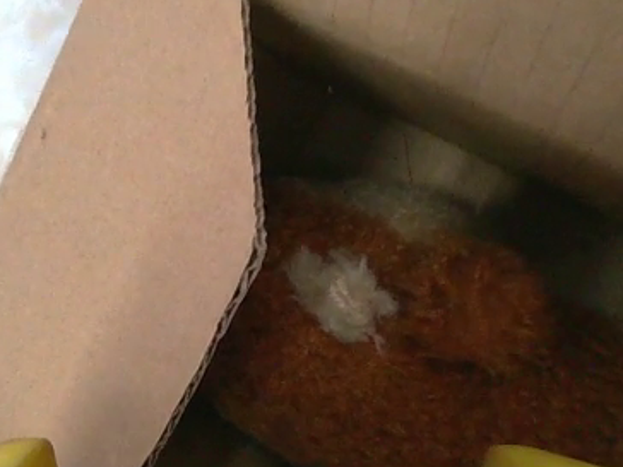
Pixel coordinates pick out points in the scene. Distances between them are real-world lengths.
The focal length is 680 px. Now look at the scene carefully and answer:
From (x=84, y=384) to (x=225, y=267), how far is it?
0.125 feet

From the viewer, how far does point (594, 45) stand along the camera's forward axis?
0.097 m

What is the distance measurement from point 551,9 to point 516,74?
0.049ft

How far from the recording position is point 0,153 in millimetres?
343

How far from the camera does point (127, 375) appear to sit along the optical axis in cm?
11.4

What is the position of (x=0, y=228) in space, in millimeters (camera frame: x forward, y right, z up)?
(138, -66, 1)

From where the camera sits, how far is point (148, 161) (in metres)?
0.117

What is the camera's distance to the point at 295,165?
283 mm

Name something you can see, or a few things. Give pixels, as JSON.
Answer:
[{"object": "plush toy", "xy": [411, 363]}]

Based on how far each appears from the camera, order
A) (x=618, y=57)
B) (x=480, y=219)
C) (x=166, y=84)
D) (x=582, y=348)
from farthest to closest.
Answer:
(x=480, y=219), (x=582, y=348), (x=166, y=84), (x=618, y=57)

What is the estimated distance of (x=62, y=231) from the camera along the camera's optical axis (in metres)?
0.127

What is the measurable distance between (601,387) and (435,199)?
94 mm

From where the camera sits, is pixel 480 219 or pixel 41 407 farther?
pixel 480 219

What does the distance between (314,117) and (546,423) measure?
150mm

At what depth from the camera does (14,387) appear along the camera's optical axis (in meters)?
0.130

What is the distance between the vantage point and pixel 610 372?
0.192m

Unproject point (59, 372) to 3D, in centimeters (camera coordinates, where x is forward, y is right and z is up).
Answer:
(12.4, -4.7, -2.6)

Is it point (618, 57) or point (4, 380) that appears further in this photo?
point (4, 380)
